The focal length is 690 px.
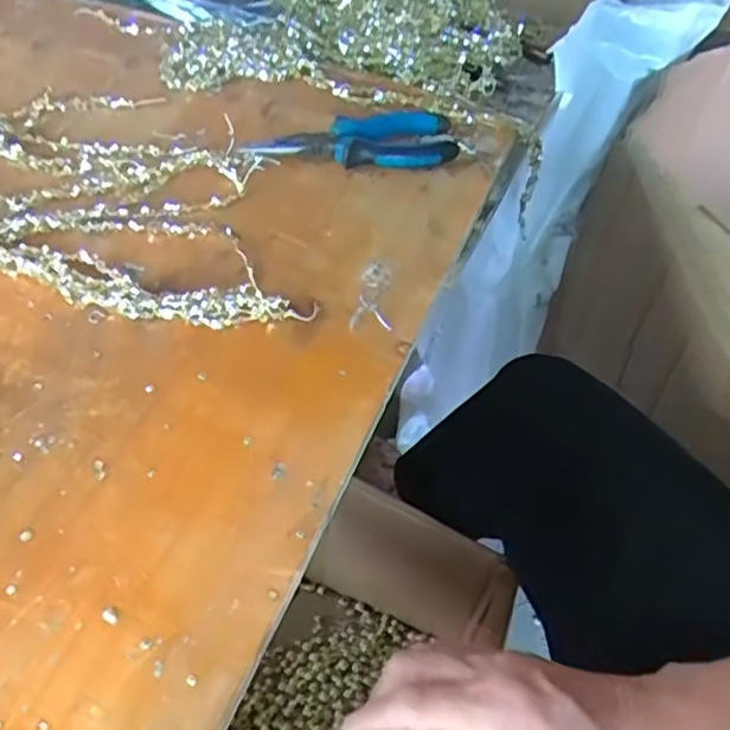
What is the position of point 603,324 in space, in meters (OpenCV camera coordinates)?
(0.270, -0.046, 0.785)

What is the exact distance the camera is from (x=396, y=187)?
0.499 m

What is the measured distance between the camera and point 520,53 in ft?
1.985

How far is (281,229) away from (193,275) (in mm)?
67

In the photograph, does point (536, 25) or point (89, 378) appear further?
point (536, 25)

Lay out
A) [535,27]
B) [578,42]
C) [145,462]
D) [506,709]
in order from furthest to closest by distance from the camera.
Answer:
[535,27] → [578,42] → [145,462] → [506,709]

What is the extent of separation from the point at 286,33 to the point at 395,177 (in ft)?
0.551

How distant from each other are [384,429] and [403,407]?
0.158 ft

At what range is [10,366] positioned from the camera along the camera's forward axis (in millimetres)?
391

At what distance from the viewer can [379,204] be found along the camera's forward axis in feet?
1.596

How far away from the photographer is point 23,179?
47.9 cm

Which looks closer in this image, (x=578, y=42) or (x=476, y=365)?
(x=578, y=42)

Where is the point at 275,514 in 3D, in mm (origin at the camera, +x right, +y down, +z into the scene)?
(-45, 75, 347)

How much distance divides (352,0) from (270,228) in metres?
0.259

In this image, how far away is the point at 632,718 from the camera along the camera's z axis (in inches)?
11.35

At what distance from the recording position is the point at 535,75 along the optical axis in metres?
0.607

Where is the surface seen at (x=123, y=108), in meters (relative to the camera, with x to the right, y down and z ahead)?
(-0.184, -0.196, 0.530)

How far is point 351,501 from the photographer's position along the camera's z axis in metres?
0.701

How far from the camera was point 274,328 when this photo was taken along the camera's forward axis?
41.6 cm

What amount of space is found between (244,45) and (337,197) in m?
0.176

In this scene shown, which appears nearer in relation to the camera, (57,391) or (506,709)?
(506,709)

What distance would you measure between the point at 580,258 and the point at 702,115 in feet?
0.870

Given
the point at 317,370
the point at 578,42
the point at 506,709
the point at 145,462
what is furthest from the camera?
the point at 578,42
